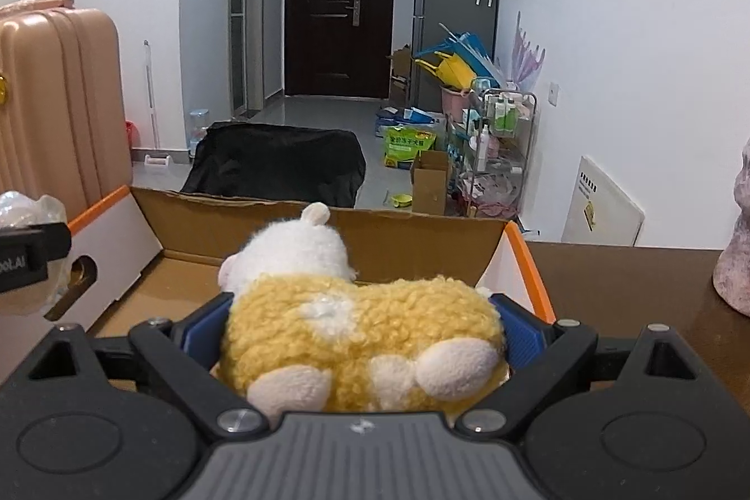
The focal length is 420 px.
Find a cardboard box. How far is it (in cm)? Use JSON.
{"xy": [429, 171], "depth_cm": 195.1}
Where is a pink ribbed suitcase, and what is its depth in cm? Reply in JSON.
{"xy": [19, 103], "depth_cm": 24.8}
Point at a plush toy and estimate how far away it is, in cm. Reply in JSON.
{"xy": [311, 340], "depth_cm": 9.6}
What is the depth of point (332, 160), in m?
1.062
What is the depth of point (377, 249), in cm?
31.9
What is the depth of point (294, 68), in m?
4.486
